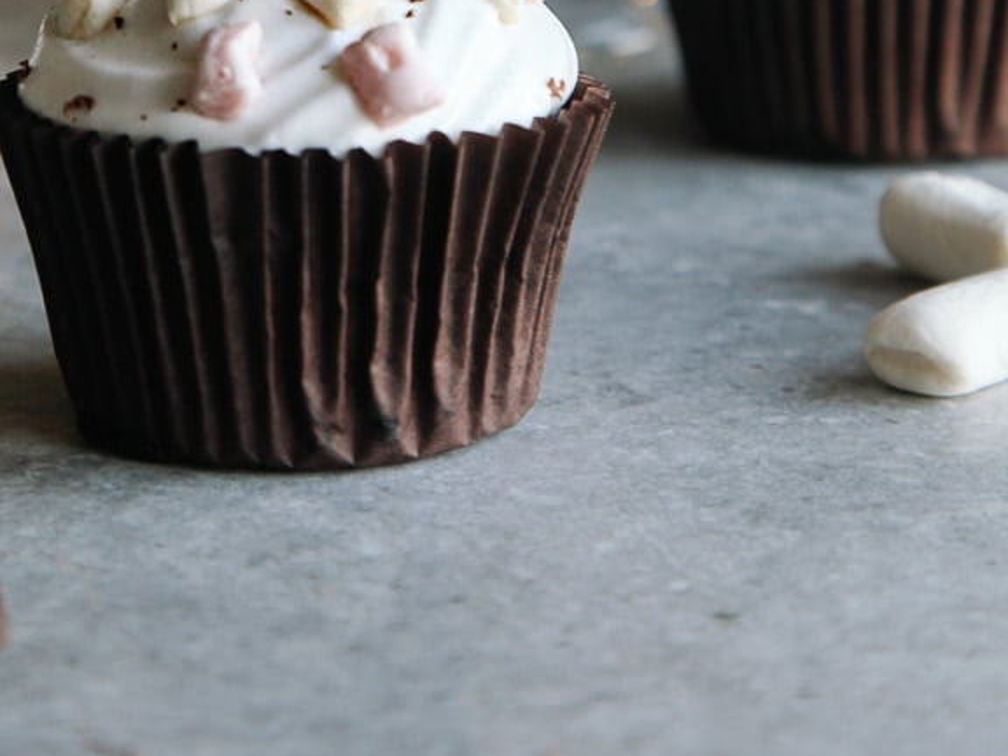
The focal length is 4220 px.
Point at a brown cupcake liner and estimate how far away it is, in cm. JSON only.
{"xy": [298, 286], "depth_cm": 48.7}
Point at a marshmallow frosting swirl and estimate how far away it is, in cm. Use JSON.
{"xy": [305, 21], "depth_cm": 49.1}
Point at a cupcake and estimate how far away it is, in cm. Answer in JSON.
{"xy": [301, 174], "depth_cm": 48.1}
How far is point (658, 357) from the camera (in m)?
0.535
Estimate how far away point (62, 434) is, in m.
0.511
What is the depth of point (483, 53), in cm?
49.4
